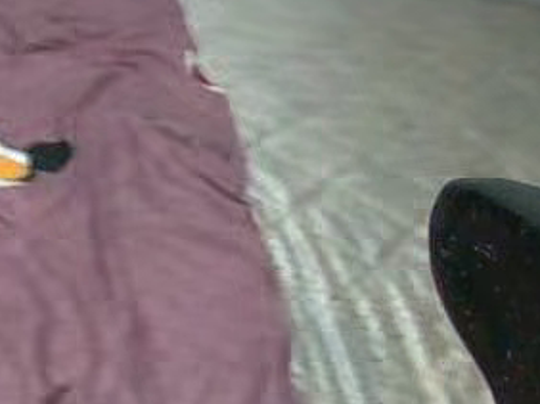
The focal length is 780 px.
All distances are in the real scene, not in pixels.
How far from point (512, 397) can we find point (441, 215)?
0.025 m

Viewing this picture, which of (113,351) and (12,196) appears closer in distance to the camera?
(113,351)

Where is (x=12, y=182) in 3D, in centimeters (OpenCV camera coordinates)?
(-23.2, -1.7, 67.8)

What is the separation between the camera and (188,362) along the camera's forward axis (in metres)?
0.572

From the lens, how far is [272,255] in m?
0.742

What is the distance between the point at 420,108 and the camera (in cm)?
110.7

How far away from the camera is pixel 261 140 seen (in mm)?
903

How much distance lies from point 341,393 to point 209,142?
315 mm

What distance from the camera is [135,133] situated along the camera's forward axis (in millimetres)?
790

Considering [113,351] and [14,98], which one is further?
[14,98]

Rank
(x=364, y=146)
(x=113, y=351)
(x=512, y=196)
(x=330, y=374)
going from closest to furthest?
(x=512, y=196) < (x=113, y=351) < (x=330, y=374) < (x=364, y=146)

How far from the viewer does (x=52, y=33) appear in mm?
906

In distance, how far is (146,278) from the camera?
2.060 ft

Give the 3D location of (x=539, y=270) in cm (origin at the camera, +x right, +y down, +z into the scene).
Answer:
(2.7, 0.7, 8.5)

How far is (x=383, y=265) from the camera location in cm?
78.8

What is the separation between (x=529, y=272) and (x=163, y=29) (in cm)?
95.7

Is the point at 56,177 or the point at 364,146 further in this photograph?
the point at 364,146

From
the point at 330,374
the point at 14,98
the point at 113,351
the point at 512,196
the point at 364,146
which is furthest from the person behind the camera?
the point at 364,146

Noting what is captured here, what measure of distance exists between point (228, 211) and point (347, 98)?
377 millimetres

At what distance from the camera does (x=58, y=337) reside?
546 millimetres

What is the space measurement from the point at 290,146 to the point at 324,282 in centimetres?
22.3

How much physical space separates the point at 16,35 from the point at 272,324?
1.607 feet

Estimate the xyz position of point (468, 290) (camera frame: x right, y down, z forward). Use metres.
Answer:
(0.023, 0.010, 0.100)
